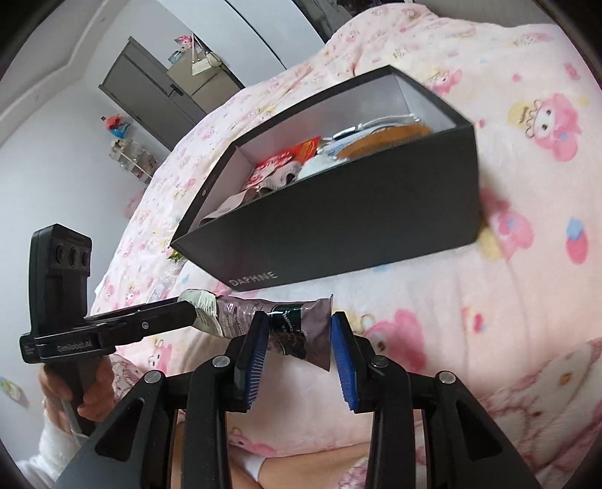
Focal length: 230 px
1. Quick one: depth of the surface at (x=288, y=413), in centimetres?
16.6cm
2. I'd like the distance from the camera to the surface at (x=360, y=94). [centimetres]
27.1cm
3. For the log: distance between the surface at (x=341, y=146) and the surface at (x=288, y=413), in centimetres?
31.2cm
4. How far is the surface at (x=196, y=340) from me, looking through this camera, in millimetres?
263mm
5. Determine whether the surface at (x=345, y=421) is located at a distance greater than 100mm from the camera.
yes
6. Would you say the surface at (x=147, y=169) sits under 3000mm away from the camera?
yes
